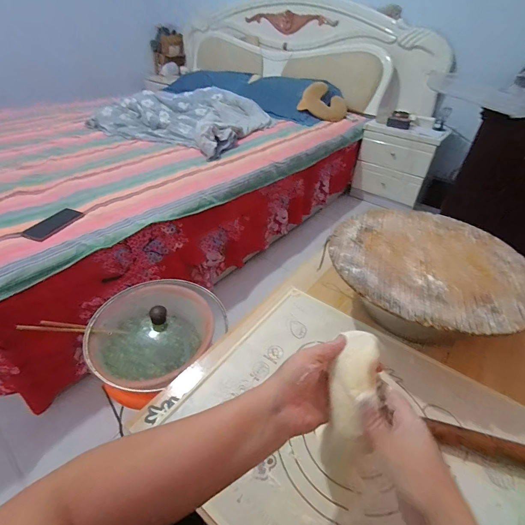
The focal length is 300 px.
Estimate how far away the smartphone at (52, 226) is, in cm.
91.5
